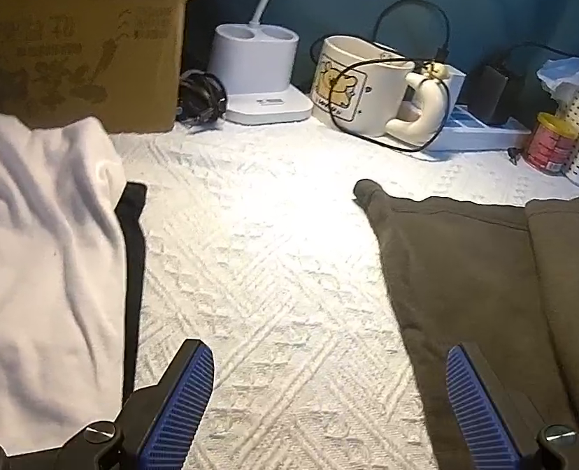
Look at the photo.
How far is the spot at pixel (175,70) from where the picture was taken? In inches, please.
Approximately 12.6 inches.
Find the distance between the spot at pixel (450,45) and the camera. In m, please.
Approximately 0.437 metres.
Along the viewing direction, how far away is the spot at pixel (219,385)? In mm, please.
Approximately 193 millimetres.
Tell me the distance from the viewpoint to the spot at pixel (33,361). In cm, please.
Approximately 15.6 centimetres.
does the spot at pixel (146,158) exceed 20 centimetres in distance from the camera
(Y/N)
Y.
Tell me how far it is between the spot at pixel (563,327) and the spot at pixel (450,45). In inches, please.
Approximately 13.8 inches.
